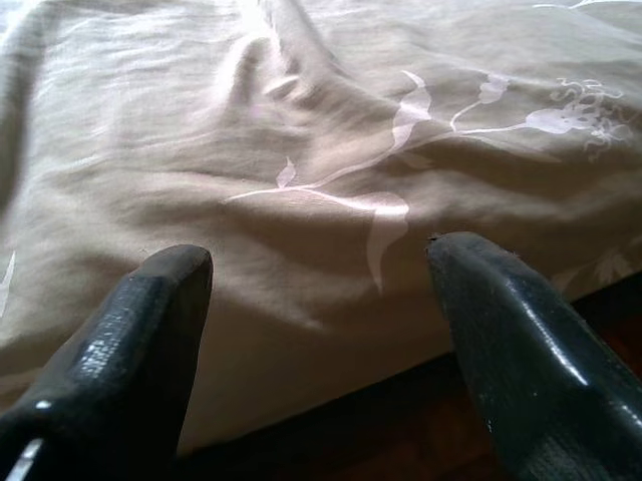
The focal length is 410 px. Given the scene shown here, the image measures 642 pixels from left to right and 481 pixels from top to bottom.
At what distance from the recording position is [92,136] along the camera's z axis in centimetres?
20.7

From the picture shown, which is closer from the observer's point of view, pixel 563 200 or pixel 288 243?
pixel 288 243

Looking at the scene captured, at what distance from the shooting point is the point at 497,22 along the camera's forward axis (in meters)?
0.293

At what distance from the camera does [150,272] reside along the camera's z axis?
2.99 inches

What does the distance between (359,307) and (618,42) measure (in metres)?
0.266

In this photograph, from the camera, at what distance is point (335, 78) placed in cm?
24.3

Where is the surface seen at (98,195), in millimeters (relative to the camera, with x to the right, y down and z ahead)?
(-103, -19, 187)

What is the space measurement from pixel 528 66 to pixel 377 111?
116 mm

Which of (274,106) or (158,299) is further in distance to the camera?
(274,106)

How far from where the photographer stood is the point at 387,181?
0.209 metres

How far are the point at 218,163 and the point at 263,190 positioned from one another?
2.8 centimetres

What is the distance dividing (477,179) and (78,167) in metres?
0.203

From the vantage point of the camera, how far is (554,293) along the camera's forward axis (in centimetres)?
6.7

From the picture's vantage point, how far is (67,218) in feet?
0.591

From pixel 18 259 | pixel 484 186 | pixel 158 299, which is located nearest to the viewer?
pixel 158 299

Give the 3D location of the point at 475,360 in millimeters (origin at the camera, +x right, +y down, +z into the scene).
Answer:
(30, 24, 77)

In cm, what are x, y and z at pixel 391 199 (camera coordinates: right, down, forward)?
(3.6, -1.9, 20.6)

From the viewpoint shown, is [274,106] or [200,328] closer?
[200,328]

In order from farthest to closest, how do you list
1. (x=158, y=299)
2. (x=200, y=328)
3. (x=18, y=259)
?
1. (x=18, y=259)
2. (x=200, y=328)
3. (x=158, y=299)

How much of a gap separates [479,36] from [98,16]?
0.259 metres

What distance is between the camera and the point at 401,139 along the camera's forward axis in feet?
0.714

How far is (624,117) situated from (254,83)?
0.740ft

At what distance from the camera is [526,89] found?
0.810 feet
